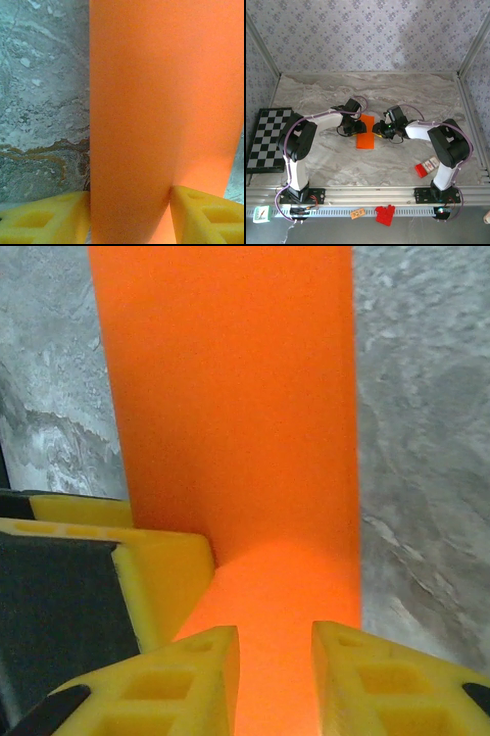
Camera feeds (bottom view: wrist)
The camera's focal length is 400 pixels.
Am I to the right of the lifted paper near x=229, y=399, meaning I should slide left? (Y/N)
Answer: Y.
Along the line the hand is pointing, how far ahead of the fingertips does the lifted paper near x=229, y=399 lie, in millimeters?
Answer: 51 millimeters.
